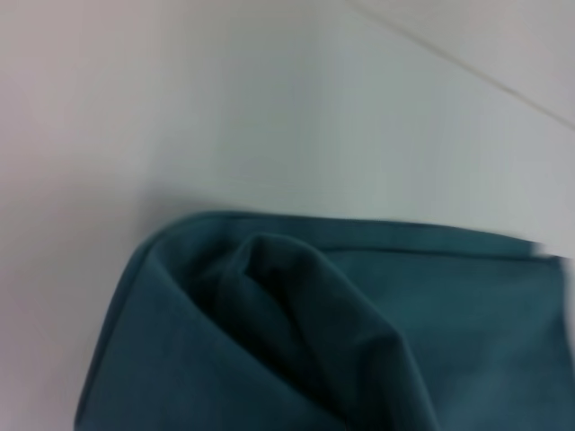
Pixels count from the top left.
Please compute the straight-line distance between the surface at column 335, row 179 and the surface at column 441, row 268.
about 12.1 cm

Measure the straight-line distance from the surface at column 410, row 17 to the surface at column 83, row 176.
about 33.3 cm

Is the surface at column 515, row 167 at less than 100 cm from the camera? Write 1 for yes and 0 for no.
1

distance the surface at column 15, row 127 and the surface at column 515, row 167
about 46.2 cm

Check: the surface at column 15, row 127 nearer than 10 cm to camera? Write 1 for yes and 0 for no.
0

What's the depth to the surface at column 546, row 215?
about 57.4 cm

